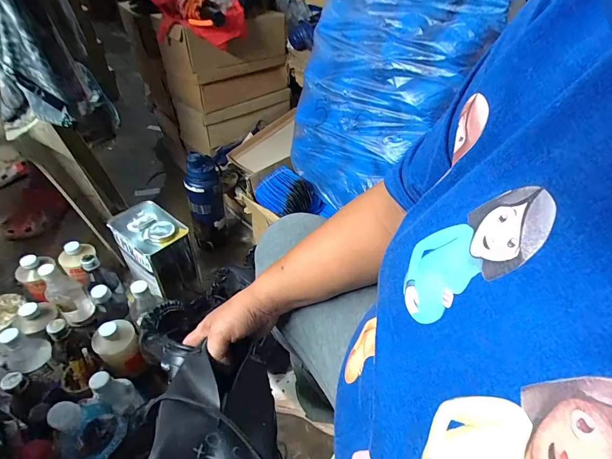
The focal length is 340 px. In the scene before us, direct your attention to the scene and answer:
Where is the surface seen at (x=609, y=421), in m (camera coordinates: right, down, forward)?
(0.089, 0.057, 0.095)

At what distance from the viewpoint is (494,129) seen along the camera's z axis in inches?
7.52

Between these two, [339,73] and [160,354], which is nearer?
[160,354]

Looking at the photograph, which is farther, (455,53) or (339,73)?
(339,73)

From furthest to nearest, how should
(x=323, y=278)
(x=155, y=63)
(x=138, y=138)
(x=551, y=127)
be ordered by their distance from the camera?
(x=138, y=138) → (x=155, y=63) → (x=323, y=278) → (x=551, y=127)

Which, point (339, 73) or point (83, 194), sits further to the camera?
point (83, 194)

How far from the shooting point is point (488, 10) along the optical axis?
1.671 feet

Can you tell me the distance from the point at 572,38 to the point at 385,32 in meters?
0.491

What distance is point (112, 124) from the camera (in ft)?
4.627

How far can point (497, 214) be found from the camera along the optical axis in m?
0.169

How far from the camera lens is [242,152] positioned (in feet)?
3.470

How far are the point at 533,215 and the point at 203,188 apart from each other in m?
0.796

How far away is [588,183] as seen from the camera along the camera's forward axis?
13.6 centimetres

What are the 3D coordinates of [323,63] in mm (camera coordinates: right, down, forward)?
(38, -345, 718)

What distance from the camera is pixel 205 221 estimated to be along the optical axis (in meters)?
0.937

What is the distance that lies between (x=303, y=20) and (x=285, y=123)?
0.295m

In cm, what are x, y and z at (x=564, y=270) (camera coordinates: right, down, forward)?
(10.3, 1.6, 13.1)

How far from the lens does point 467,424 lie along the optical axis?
0.426ft

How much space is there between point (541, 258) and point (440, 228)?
63 millimetres

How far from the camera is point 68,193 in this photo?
2.559 ft

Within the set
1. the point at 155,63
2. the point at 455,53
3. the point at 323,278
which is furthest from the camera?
the point at 155,63

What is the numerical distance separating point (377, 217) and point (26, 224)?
1058 millimetres

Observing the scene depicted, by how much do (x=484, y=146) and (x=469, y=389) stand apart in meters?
0.132
